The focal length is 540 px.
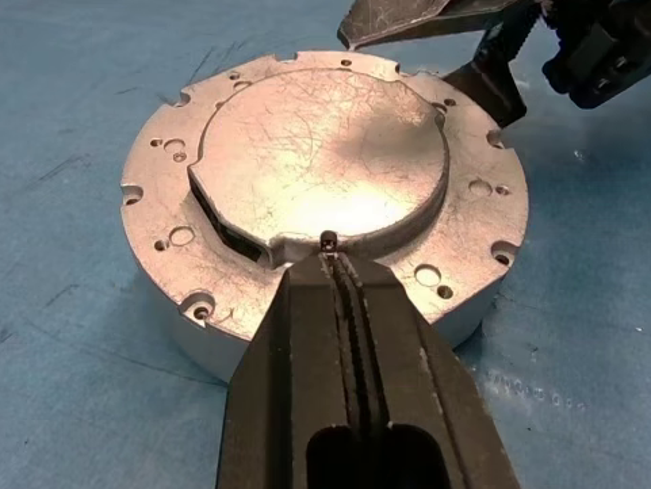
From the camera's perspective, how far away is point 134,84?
0.238 metres

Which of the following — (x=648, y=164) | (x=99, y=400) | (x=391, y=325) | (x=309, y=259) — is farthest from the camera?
(x=648, y=164)

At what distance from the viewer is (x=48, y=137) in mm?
205

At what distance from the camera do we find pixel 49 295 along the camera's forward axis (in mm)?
144

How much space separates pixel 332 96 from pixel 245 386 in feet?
0.302

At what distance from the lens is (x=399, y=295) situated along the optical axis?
0.260 feet

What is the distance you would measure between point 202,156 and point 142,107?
116mm

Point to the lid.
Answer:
(321, 164)

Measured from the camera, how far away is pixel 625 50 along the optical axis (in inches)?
5.76

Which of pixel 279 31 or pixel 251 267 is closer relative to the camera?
pixel 251 267

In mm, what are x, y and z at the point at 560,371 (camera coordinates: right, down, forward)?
(56, 30, 131)

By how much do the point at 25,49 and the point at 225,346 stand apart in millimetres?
247

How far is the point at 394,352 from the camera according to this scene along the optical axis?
69 millimetres

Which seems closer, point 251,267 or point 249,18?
point 251,267

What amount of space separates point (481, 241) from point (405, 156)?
2.6 centimetres

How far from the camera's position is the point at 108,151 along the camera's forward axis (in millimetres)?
198

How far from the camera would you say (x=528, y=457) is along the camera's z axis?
4.54 inches

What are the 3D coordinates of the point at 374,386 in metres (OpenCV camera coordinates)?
(0.006, 0.017, 0.065)
